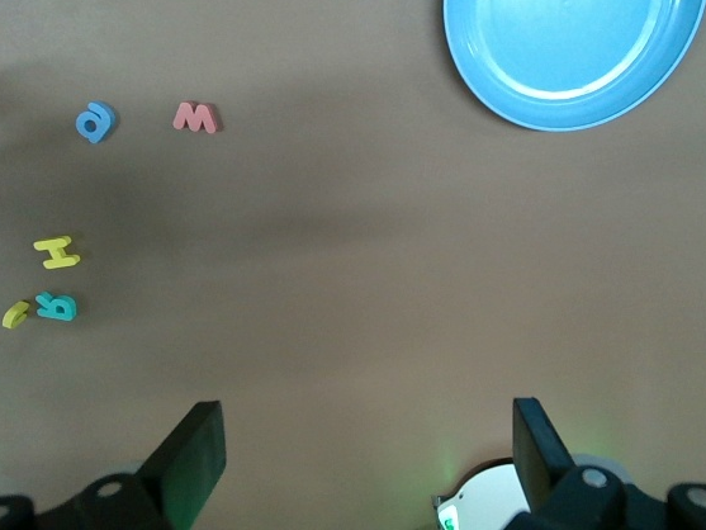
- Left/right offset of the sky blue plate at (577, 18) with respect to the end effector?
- 15.1 cm to the right
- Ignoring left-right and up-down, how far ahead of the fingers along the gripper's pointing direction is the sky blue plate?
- 24.2 cm
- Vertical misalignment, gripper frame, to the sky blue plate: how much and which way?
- 19.7 cm up
